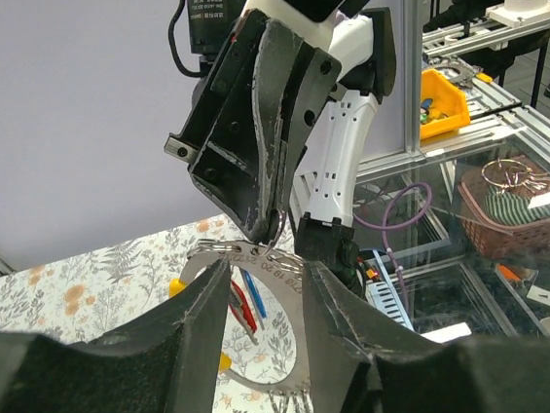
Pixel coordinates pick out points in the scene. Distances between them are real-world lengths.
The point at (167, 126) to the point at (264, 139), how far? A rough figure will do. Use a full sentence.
As the crow flies, the point at (167, 126) to the point at (264, 139) is 63cm.
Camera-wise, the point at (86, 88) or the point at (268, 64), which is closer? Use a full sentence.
Checking the point at (86, 88) against the point at (268, 64), the one with less depth is the point at (268, 64).
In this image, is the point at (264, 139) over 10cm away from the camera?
Yes.
